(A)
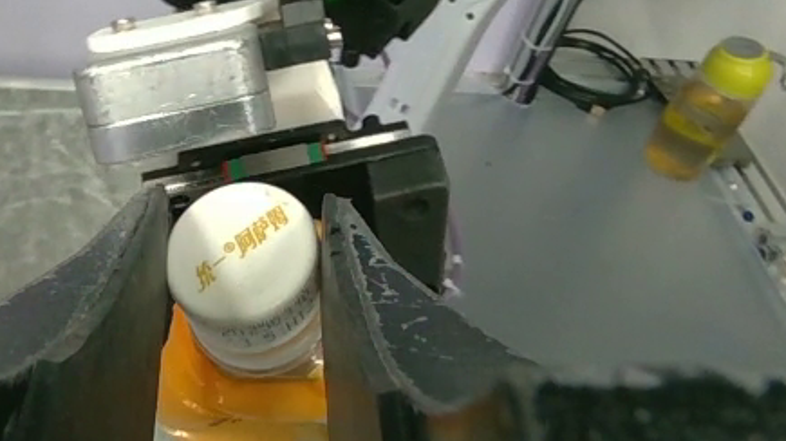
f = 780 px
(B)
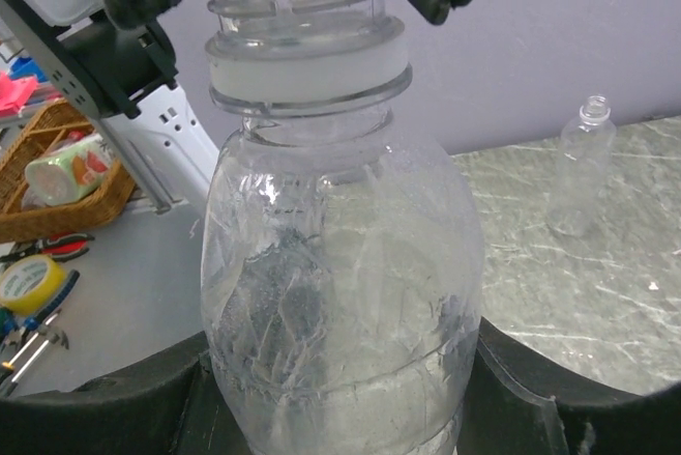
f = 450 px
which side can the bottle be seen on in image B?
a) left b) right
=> b)
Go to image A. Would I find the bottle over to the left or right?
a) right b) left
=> a)
